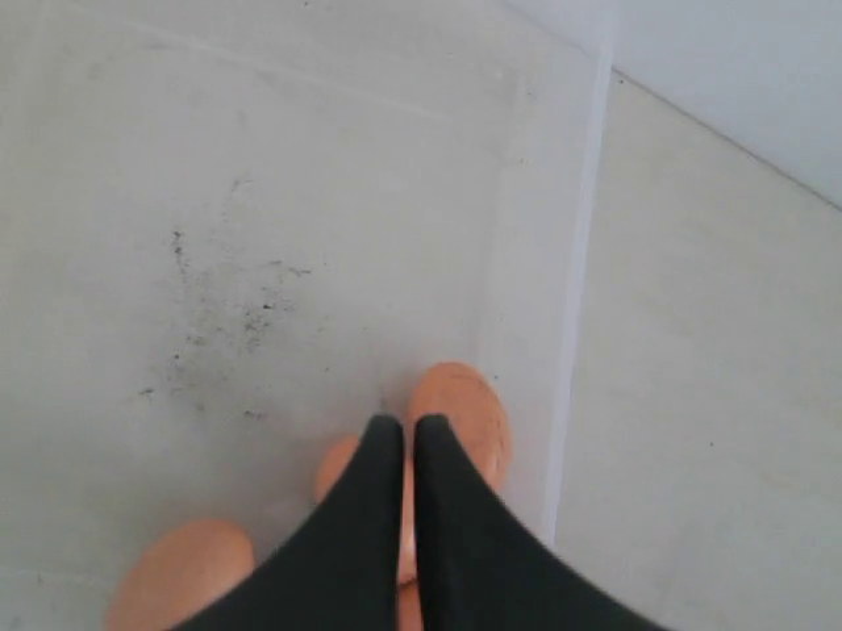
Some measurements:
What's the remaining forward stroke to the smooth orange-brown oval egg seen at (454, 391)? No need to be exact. 13 cm
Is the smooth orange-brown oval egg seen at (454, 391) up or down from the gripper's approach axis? down
